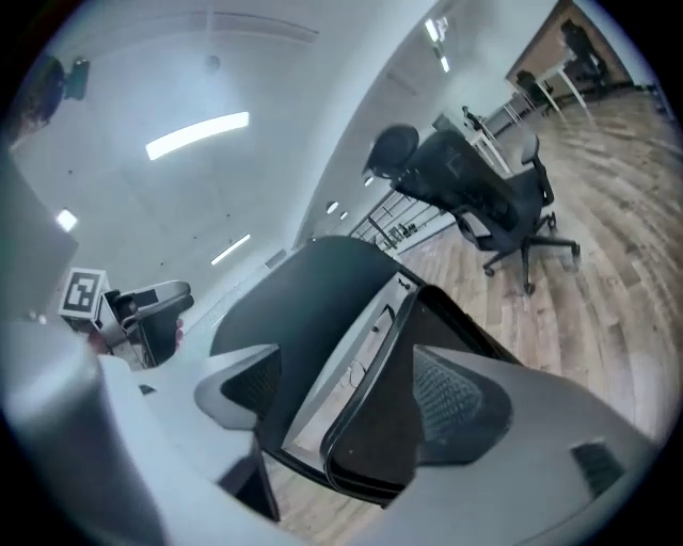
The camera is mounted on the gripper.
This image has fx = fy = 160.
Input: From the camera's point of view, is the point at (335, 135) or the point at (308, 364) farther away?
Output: The point at (335, 135)
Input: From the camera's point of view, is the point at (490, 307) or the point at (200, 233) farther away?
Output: The point at (200, 233)
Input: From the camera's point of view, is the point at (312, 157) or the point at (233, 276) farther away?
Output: The point at (233, 276)
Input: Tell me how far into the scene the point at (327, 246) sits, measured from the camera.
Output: 0.35 metres
